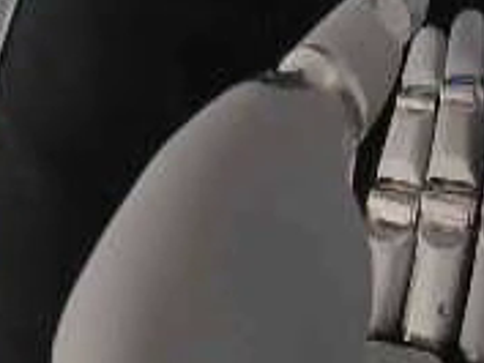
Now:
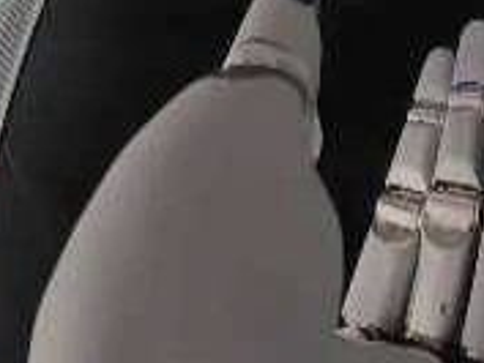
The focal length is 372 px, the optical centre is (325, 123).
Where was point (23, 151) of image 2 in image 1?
[12, 109]
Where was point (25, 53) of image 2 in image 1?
[16, 10]
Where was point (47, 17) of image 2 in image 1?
out of view
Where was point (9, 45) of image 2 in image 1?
out of view
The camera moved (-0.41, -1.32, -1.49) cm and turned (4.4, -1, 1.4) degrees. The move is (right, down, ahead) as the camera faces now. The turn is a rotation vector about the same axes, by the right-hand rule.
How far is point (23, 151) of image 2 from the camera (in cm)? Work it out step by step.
Same point in image 1: (12, 109)
Lens distortion: too large to triangulate
Estimated depth ≈ 114.4 cm
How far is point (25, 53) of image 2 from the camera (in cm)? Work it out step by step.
Same point in image 1: (16, 10)
Lens distortion: too large to triangulate
Estimated depth ≈ 138.2 cm
